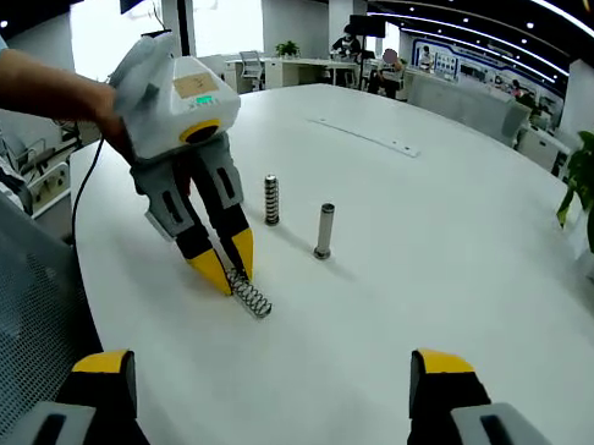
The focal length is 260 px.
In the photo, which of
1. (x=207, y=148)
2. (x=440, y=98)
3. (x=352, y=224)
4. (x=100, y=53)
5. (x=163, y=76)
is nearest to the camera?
(x=163, y=76)

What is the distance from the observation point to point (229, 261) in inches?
9.73

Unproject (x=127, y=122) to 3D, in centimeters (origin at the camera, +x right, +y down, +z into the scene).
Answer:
(-10.4, -6.4, 12.7)

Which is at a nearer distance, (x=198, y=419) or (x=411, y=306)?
(x=198, y=419)

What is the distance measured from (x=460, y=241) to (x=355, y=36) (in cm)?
407.3

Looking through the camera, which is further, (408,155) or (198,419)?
(408,155)

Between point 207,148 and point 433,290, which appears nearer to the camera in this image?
point 207,148

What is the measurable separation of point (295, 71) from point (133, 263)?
4.044 metres

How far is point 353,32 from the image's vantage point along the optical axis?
2.869 meters

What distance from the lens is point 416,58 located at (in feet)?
17.342

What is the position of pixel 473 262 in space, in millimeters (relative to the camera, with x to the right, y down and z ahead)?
(213, 44, 253)

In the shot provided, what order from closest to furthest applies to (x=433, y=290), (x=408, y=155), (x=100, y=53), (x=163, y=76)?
(x=163, y=76)
(x=433, y=290)
(x=408, y=155)
(x=100, y=53)

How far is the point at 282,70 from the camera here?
3.368 m

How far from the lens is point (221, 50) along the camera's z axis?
390.4 cm

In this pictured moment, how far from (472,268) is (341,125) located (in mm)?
471

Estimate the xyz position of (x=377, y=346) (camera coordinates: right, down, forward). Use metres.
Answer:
(0.065, 0.096, 0.180)

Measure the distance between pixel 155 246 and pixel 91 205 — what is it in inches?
7.54

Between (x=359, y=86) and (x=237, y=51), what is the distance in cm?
246.9

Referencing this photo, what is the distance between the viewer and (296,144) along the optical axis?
489 millimetres

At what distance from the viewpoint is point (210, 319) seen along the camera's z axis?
0.633 ft

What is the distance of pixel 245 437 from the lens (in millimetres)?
121

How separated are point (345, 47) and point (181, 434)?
14.983 feet

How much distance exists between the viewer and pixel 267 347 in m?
0.177
